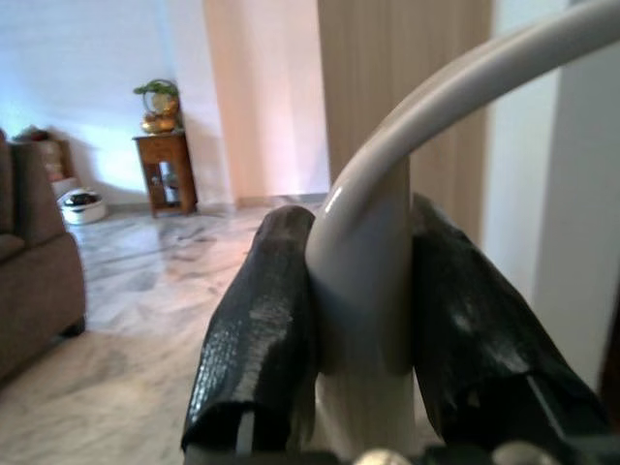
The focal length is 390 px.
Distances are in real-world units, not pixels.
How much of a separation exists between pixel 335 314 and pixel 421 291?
16 millimetres

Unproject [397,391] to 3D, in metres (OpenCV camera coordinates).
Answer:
(0.017, 0.033, 0.079)

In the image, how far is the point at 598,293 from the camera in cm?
78.4

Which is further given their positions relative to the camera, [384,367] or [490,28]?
[490,28]

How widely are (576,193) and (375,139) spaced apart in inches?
32.72

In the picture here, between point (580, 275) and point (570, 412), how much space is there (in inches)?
34.37

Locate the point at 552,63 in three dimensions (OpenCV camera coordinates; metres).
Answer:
(0.040, -0.027, 0.066)

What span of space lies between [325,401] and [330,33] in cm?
112.0

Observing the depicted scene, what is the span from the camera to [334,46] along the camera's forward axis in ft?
3.488

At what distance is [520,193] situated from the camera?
848 millimetres

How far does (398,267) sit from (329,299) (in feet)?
0.042

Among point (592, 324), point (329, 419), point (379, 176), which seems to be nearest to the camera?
point (379, 176)

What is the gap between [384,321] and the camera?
0.070m

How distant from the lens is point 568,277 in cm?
78.2

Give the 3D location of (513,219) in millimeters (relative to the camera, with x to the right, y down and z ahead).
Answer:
(451, -16, 878)

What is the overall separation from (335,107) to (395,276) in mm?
1114

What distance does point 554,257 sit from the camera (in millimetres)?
774

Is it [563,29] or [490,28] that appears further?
[490,28]

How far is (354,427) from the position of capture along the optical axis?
0.267 ft

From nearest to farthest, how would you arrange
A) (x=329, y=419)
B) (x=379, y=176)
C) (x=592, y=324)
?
(x=379, y=176)
(x=329, y=419)
(x=592, y=324)

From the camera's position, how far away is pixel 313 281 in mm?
67

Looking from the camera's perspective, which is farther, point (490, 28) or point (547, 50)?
point (490, 28)

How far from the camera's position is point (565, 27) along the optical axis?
0.064m
